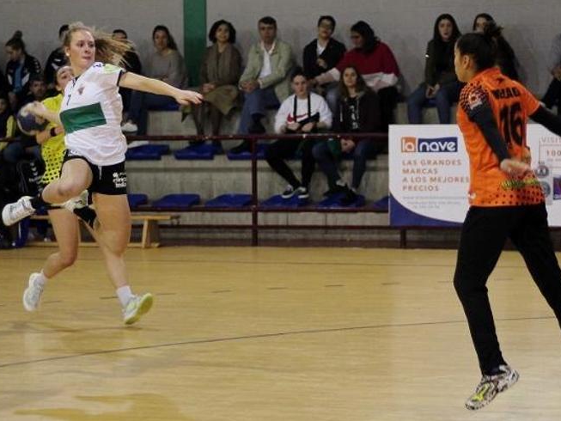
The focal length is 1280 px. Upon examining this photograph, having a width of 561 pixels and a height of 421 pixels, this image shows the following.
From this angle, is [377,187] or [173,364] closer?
[173,364]

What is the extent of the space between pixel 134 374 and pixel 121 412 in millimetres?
1062

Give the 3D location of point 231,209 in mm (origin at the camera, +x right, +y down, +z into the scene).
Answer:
(-610, -16, 15947)

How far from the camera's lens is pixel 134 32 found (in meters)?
19.8

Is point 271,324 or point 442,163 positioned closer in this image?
point 271,324

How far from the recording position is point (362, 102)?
16247mm

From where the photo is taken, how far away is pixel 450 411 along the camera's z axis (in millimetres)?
6138

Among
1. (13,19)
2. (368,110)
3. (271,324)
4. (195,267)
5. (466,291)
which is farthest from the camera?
(13,19)

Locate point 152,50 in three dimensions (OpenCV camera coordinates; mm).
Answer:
(-1956, -2449, 19585)

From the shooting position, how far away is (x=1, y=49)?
2026 centimetres

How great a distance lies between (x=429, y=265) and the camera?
13378mm

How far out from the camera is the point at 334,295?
10.8 meters

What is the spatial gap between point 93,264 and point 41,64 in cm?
701

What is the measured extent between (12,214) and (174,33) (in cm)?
1060

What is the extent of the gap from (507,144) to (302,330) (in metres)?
3.13

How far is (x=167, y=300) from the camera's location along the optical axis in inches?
420

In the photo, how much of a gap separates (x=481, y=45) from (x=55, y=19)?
48.6 feet

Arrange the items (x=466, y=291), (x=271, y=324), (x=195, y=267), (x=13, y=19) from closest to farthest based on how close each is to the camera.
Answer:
(x=466, y=291), (x=271, y=324), (x=195, y=267), (x=13, y=19)

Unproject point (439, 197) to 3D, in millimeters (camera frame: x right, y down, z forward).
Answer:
(1833, -154, 14768)

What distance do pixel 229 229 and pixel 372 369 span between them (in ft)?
32.2

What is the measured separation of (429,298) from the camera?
1054cm

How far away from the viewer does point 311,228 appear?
630 inches

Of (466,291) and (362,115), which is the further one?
(362,115)
